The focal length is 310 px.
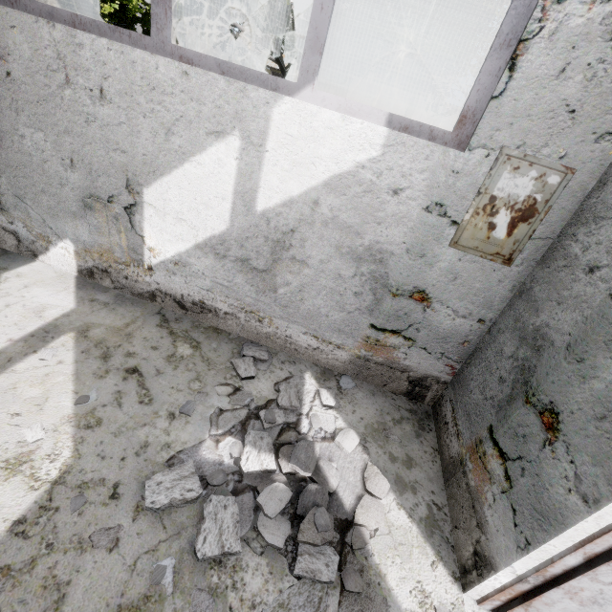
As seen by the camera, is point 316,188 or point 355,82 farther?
point 355,82

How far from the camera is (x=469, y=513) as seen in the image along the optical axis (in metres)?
2.43

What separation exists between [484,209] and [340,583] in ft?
9.92

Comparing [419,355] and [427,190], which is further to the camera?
[419,355]

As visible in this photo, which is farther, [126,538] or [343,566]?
[343,566]

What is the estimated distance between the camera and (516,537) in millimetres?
1938

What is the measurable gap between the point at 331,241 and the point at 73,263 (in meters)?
3.37

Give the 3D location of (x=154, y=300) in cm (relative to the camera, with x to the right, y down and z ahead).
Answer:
(-194, -7, 393)

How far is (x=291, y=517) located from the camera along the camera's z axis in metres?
2.32

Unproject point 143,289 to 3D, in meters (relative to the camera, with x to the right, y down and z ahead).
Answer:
(-2.05, -0.21, 3.87)

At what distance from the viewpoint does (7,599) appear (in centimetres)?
164

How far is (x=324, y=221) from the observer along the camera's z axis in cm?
296

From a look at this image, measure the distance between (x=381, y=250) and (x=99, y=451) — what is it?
115 inches

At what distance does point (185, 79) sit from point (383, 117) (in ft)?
5.67

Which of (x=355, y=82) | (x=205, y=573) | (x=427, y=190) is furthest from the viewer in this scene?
(x=355, y=82)

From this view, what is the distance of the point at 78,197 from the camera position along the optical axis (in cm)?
345

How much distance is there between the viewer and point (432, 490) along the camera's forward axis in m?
2.83

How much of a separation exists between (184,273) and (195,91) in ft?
5.98

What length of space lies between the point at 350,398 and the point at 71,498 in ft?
8.36

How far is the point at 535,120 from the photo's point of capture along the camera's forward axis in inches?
88.9

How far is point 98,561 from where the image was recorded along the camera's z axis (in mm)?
1853

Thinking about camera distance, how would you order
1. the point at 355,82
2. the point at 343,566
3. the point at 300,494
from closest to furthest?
the point at 343,566
the point at 300,494
the point at 355,82

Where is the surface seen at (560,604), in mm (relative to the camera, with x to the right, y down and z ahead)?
(1534, 1799, 1842)
